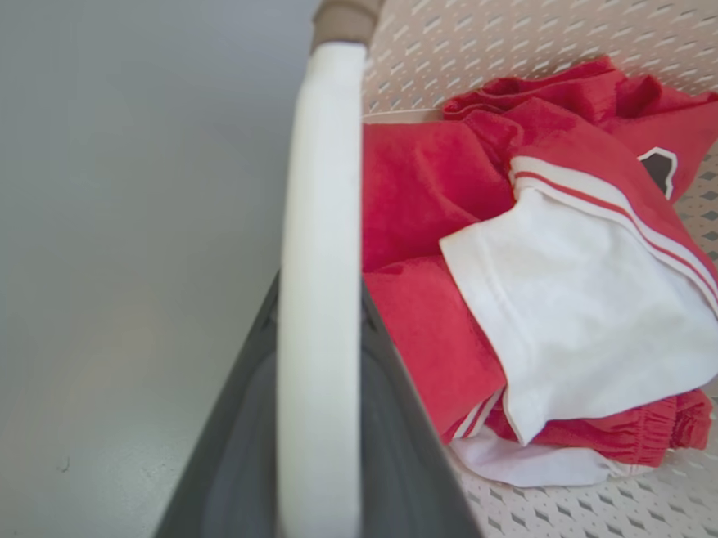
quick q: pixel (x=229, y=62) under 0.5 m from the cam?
Yes.

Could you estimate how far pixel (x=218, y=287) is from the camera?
About 0.193 m.

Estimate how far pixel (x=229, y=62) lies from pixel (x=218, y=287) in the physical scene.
About 0.112 m.

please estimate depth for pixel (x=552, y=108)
About 0.172 m.

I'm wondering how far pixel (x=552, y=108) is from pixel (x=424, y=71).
About 0.055 m.

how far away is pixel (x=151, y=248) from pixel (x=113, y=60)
About 0.088 m.

